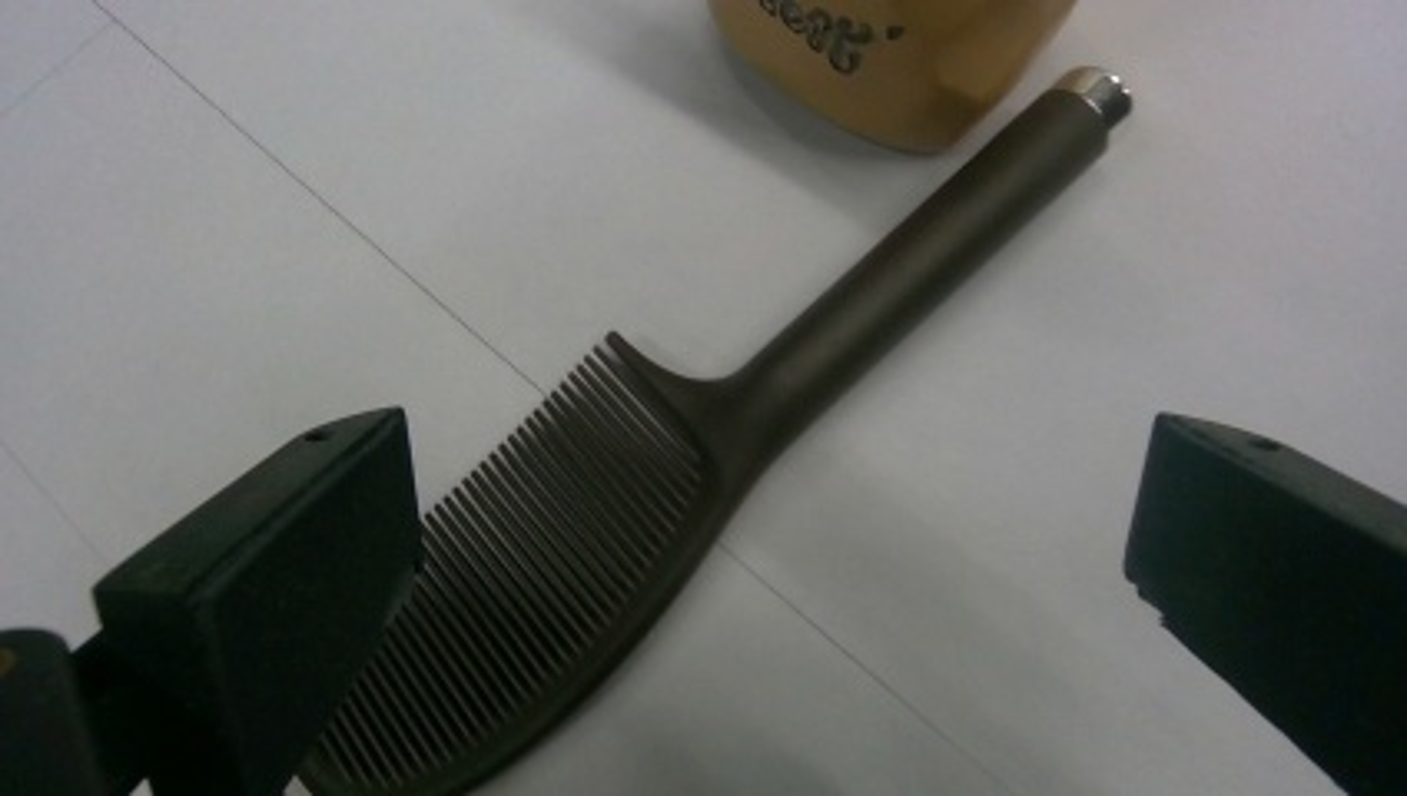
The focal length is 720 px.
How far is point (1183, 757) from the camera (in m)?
0.134
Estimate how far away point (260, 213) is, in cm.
18.1
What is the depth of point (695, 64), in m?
0.182
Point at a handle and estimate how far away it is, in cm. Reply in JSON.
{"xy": [824, 353], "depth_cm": 14.5}
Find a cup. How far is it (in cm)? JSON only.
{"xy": [900, 67], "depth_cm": 14.0}
